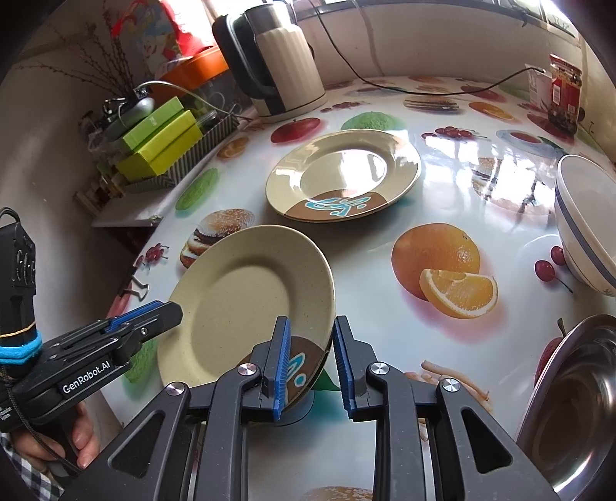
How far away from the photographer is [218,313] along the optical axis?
6.45 inches

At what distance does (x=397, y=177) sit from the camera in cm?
18.2

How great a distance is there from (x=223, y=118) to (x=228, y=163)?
24.3cm

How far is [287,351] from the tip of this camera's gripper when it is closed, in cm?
3.1

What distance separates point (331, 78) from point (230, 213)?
0.491m

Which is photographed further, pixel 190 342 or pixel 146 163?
pixel 146 163

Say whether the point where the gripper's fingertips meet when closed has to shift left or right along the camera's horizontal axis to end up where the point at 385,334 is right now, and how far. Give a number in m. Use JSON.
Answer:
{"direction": "right", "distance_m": 0.045}

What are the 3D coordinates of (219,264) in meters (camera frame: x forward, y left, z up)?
(0.185, 0.073, -0.003)

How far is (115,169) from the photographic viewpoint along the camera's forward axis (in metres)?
0.549

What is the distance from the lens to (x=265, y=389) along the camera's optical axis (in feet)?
0.232

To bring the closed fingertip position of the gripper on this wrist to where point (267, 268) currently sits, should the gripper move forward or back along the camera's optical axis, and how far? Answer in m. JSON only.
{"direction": "forward", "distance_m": 0.037}

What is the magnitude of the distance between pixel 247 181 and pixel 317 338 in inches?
9.17

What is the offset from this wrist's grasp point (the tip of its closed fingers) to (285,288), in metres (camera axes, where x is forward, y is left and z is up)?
(0.020, 0.015, 0.019)

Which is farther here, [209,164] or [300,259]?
[209,164]

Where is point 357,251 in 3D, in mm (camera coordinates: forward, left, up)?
(170, -36, 7)

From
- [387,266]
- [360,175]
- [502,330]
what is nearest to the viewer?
[502,330]

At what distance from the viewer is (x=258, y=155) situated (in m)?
0.316

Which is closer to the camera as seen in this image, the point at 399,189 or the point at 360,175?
the point at 399,189

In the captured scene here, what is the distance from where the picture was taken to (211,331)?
0.516ft

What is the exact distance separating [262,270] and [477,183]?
0.664 ft

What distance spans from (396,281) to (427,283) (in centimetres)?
2.1

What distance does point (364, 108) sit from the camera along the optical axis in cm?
31.6

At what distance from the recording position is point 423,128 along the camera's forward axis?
0.238 meters

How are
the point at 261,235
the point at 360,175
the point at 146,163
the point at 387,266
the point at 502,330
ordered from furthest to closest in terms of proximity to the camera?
the point at 146,163, the point at 360,175, the point at 261,235, the point at 387,266, the point at 502,330

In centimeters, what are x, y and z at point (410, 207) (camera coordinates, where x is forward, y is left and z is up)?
(17.7, -8.3, 4.4)

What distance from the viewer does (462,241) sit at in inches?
5.69
